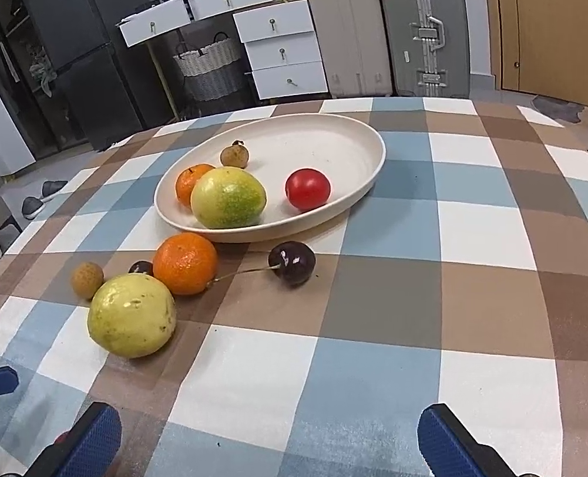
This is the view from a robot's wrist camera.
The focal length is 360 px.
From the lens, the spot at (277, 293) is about 240 mm away.
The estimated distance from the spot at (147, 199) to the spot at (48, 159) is 3170 mm.
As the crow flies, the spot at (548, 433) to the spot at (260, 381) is 163 mm.
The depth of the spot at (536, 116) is 401 mm.
